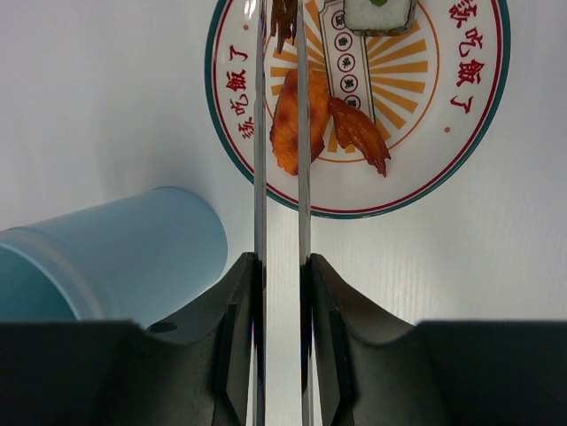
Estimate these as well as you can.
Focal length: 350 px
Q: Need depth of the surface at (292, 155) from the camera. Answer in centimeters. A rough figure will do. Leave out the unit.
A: 25
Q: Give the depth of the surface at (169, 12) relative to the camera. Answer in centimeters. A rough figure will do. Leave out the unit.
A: 28
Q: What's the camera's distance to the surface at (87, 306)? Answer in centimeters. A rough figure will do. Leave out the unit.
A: 17
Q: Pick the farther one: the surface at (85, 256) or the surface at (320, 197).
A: surface at (320, 197)
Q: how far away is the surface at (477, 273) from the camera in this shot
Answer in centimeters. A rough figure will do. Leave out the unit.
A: 26
